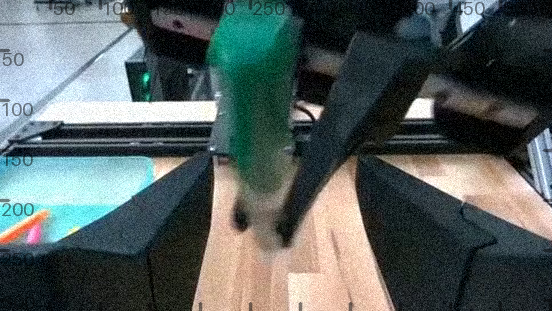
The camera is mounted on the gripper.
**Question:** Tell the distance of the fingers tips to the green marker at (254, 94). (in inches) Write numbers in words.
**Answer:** one inch

